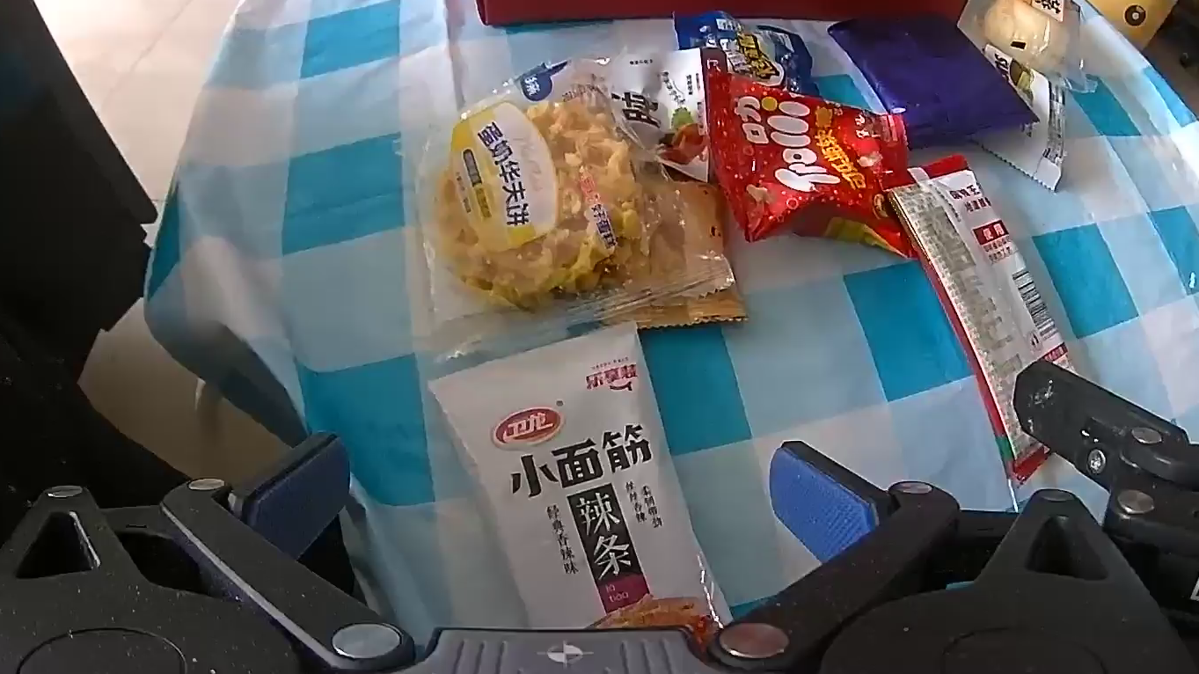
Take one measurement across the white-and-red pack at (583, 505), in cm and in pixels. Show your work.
Real size ≈ 5.8 cm
Edges: (498, 533), (676, 476)
Size in the image = sqrt((676 - 498)^2 + (533 - 476)^2) = 187 px
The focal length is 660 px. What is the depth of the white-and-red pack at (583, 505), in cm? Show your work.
Depth = focal length * real size / size in the image = 660 * 5.8 / 187 = 20.5 cm
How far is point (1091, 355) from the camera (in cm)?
22.6
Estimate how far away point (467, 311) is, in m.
0.236
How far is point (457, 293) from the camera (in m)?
0.237
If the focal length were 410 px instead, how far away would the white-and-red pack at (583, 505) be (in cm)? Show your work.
Depth = focal length * real size / size in the image = 410 * 5.8 / 187 = 12.7 cm
